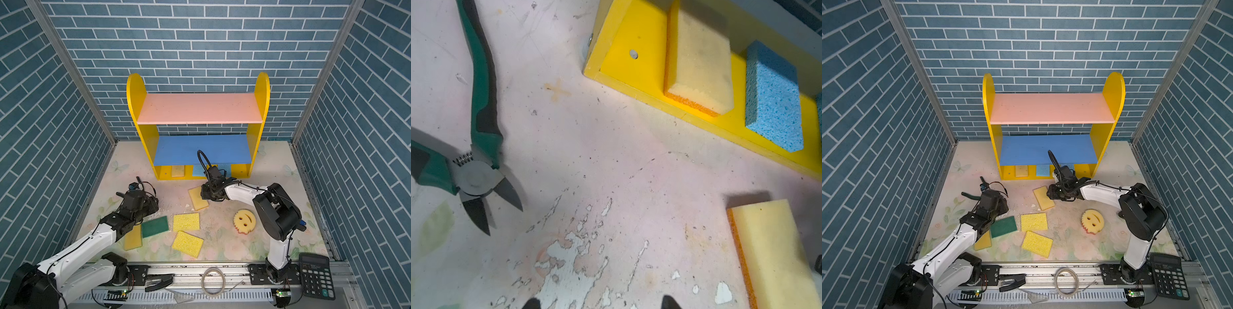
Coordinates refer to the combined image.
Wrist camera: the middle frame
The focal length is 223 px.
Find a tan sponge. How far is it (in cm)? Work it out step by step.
Position in the image: (699, 61)
Opposite edges: (698, 110), (703, 4)
Span in the image = sqrt((703 - 698)^2 + (110 - 4)^2) = 106 px
Physical span ≈ 11.4 cm
Depth = focal length * physical span / span in the image = 223 * 11.4 / 106 = 24.0 cm
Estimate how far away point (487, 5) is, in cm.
19.6
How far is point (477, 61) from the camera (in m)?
0.162
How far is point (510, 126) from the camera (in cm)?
17.7
